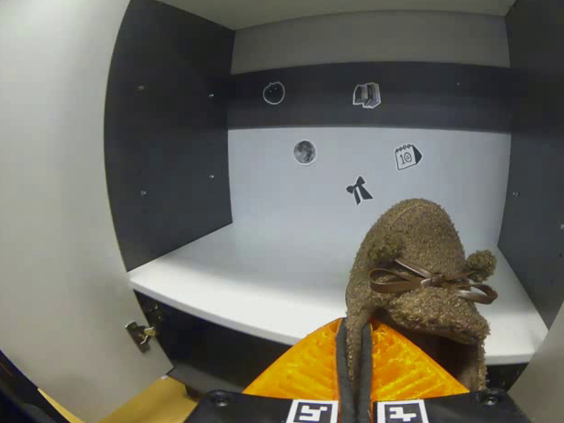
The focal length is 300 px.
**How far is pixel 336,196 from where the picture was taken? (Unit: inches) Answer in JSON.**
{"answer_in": 19}

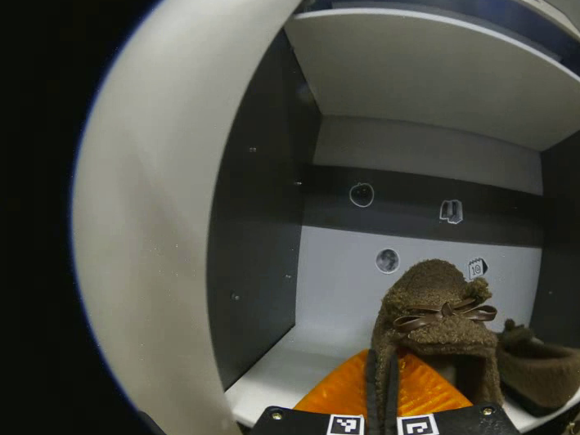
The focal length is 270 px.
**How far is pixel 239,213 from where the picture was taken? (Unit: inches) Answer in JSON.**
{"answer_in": 10}

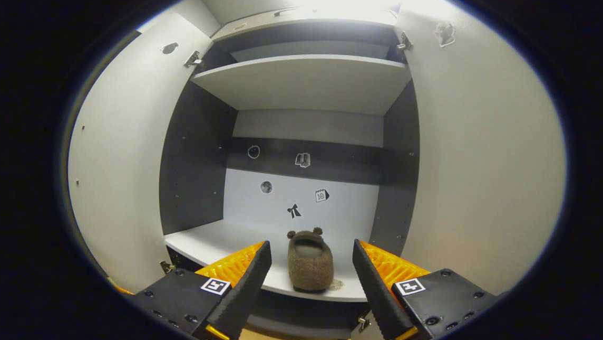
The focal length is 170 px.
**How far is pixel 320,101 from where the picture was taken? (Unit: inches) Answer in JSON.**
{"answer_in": 17}

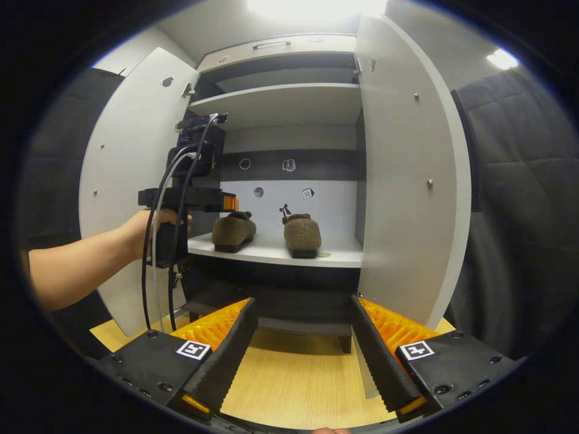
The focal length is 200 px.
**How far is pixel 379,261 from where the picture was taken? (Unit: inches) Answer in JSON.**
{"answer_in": 10}

